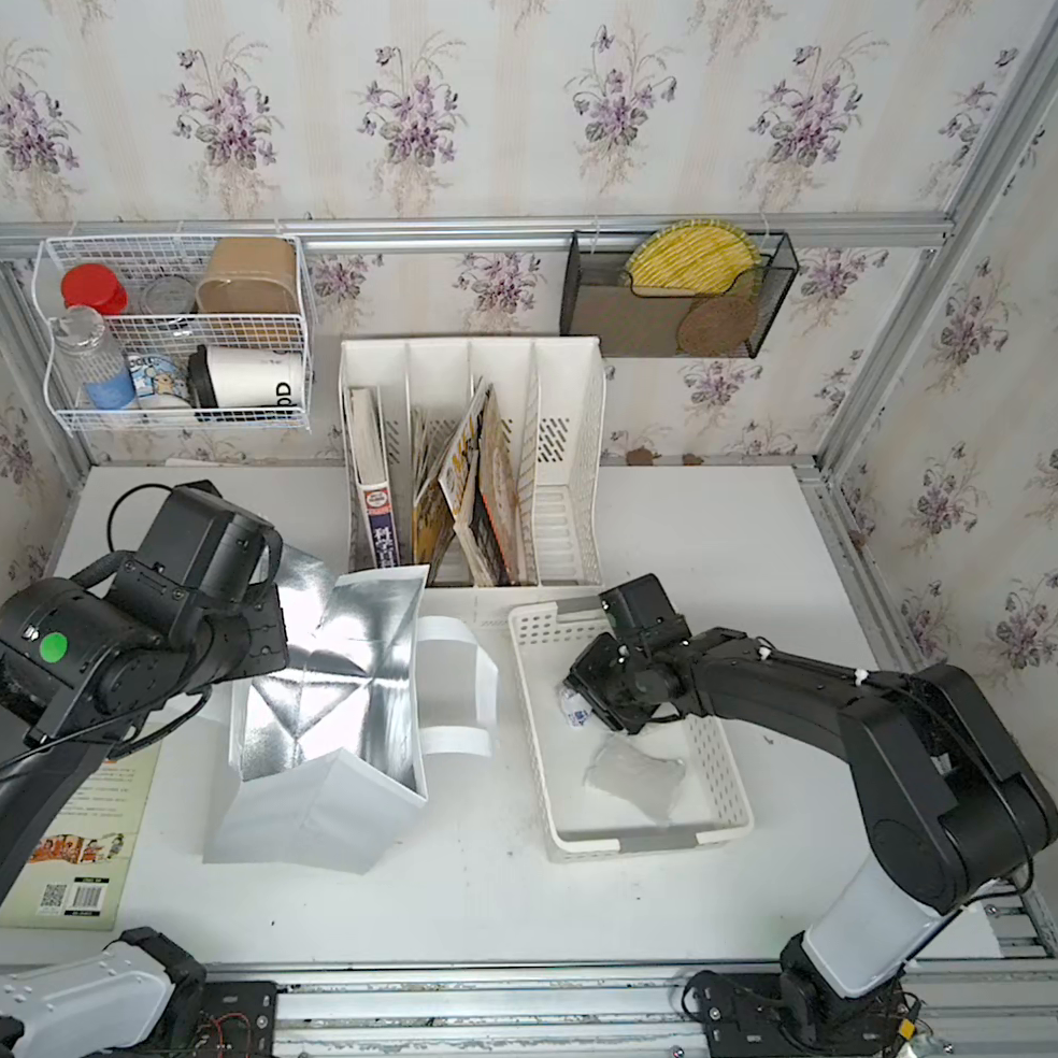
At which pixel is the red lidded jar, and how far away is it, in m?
(94, 285), 0.931 m
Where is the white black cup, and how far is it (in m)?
(223, 376), 0.951 m
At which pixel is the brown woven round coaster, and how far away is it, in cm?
(721, 324), 98.3 cm
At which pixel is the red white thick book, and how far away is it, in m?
(375, 488), 0.863 m
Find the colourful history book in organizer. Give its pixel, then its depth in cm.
(497, 543), 95.4 cm
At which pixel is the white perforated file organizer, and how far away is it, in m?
(470, 455), 0.956 m
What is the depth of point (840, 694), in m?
0.537
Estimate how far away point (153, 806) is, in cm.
89.1
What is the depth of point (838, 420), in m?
1.207
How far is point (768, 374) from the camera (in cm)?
115.8
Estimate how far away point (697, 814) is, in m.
0.877
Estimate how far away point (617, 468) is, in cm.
125.5
